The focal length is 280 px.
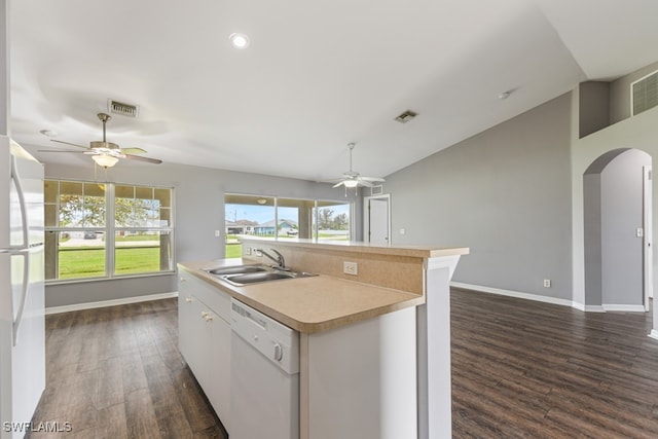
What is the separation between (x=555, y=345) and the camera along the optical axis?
285 cm

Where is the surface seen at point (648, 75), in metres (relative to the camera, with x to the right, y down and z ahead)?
(3.95, -1.78, 3.50)

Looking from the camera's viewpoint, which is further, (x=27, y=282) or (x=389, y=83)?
(x=389, y=83)

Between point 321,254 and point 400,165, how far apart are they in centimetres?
535

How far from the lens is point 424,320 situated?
1.37 m

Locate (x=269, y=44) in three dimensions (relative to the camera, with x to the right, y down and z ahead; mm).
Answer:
(-532, -1572, 2547)

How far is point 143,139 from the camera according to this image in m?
4.14

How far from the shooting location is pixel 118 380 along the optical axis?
2309 mm

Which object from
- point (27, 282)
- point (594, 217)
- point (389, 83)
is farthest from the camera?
point (594, 217)

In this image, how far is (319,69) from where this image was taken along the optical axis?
118 inches

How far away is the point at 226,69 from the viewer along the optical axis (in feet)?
9.09

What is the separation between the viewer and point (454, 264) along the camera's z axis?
1479 millimetres

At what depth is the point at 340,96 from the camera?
3547mm

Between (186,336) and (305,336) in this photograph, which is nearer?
(305,336)

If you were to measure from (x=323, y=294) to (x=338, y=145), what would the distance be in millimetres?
4101

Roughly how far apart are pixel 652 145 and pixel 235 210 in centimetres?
635

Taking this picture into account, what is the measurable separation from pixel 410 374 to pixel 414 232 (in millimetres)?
5637

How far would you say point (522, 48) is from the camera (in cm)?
321

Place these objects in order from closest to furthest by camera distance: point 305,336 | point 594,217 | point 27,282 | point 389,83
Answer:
point 305,336, point 27,282, point 389,83, point 594,217

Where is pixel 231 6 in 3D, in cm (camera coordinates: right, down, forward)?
(-74, -161, 215)

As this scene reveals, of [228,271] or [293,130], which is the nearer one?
[228,271]

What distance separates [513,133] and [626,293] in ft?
9.52

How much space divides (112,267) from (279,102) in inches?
153
